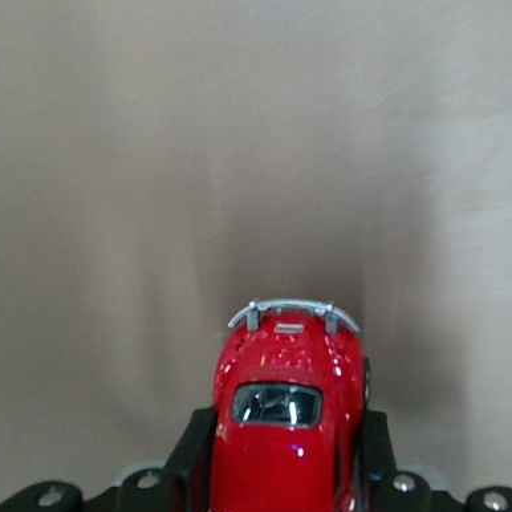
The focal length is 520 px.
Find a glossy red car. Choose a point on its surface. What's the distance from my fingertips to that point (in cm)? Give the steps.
Where the fingertips would meet: pixel (293, 442), depth ≈ 16.4 cm
Glossy red car: pixel (292, 369), depth ≈ 14.0 cm
Forward = object depth − fingertip depth = 14.0 − 16.4 = -2.4 cm
Right of the fingertips ≈ 0.1 cm
Down from the fingertips ≈ -2.9 cm
Total distance = √(forward² + right² + down²) = √((-2.4)² + 0.1² + (-2.9)²) = 3.8 cm
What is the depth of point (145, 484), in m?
0.115
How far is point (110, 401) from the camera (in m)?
0.193
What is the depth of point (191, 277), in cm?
18.5
